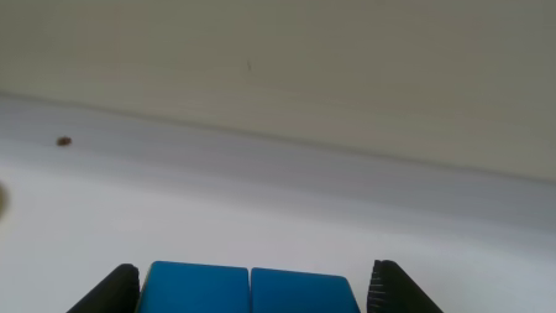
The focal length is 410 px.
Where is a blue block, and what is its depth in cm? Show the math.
Position in the image: (305, 308)
Edges: (252, 307), (360, 312)
Size in the image = √((360 − 252)² + (312 − 307)²) = 108 px
Physical size ≈ 2.3 cm
Distance = focal length × physical size ÷ size in the image = 410 × 2.3 ÷ 108 = 8.7 cm
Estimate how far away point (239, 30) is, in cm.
21.1
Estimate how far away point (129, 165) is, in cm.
22.0
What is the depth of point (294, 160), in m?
0.24
